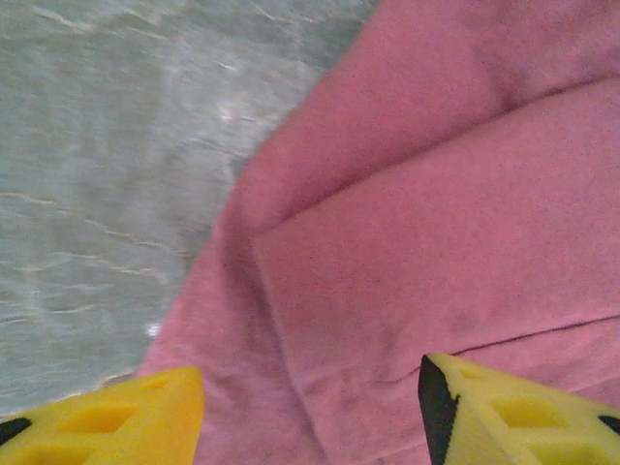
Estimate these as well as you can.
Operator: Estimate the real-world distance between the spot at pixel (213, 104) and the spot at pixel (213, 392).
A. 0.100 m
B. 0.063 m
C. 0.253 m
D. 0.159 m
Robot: A
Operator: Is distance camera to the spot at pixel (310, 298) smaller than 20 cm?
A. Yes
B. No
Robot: A
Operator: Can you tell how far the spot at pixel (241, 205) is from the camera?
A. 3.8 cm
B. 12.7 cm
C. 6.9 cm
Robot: B
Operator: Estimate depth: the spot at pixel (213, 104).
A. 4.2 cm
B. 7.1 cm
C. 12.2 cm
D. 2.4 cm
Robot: C
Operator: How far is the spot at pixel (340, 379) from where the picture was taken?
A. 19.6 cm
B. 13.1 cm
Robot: B
